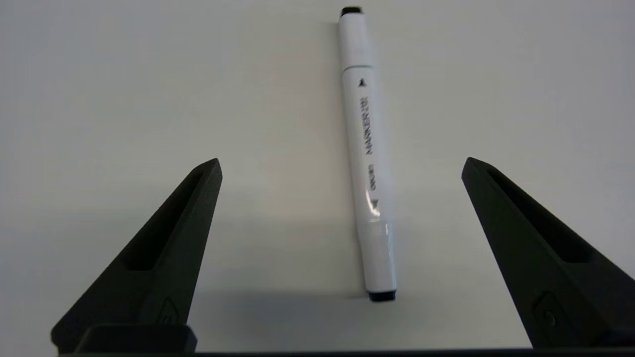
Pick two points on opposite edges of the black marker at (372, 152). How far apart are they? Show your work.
True span ≈ 2.1 cm
Edge pixels: (349, 155), (387, 151)
Span in pixels = √((387 - 349)² + (155 - 151)²) = 38 px
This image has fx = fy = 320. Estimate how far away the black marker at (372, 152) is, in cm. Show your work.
Depth = focal length · true span / span in pixels = 320 · 2.1 / 38 = 17.7 cm
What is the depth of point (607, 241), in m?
0.19
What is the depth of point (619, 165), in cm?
19.9
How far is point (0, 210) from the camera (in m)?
0.16
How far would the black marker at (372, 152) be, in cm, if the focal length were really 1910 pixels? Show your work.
Depth = focal length · true span / span in pixels = 1910 · 2.1 / 38 = 105.6 cm
